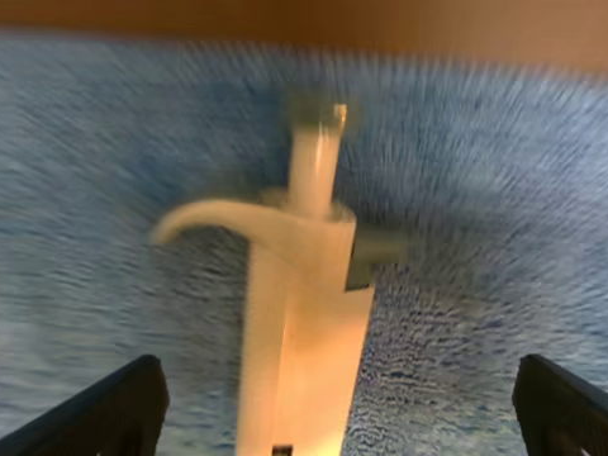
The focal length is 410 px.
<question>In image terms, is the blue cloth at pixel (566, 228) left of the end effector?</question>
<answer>no</answer>
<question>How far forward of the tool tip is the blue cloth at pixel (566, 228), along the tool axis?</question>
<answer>2.3 cm</answer>
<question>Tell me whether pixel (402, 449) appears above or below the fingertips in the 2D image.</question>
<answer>below</answer>
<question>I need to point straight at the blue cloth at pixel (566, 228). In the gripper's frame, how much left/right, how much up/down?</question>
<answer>right: 5.7 cm, then up: 3.0 cm</answer>
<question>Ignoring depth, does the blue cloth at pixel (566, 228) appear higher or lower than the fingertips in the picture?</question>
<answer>higher</answer>
